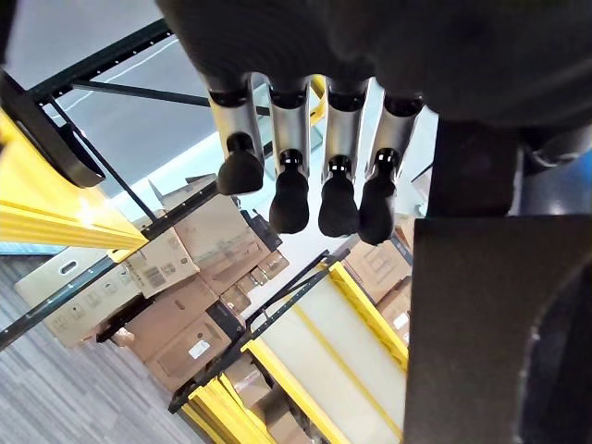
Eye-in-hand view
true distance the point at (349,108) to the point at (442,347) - 3.6 inches
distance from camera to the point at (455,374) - 3.4 inches
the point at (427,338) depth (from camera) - 3.5 inches
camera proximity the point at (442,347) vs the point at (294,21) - The point at (294,21)
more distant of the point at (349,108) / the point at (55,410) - The point at (55,410)
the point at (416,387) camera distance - 3.6 inches
